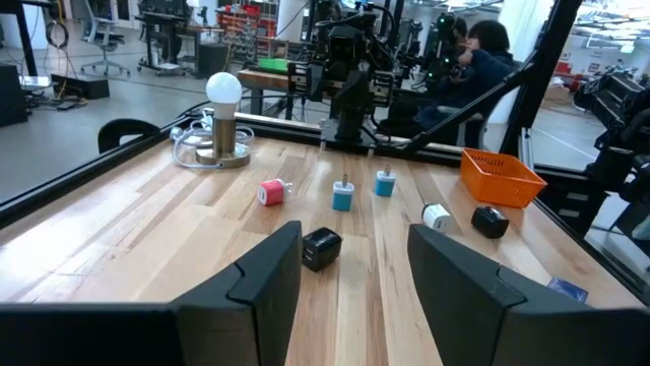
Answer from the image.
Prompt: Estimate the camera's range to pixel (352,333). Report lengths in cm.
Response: Roughly 30.8 cm.

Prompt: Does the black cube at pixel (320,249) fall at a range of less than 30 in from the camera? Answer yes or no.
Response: Yes.

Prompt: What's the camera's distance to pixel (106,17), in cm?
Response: That's 411.0 cm.

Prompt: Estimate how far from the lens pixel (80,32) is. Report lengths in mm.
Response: Roughly 4032 mm from the viewpoint.

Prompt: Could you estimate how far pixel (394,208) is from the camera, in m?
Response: 0.544 m, roughly.

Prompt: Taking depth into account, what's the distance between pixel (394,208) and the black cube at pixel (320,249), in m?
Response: Around 0.215 m, point to point.

